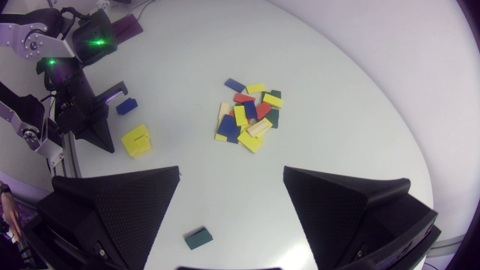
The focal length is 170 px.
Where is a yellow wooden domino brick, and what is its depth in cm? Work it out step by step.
Position in the image: (275, 101)
Opposite edges: (264, 97), (282, 104)
Span in the image = √((282 − 264)² + (104 − 97)²) = 19 px
Real span ≈ 4.1 cm
Distance = focal length × real span / span in the image = 170 × 4.1 / 19 = 36.7 cm
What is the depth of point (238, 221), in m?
0.250
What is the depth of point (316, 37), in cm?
52.1
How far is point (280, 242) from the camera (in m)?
0.235
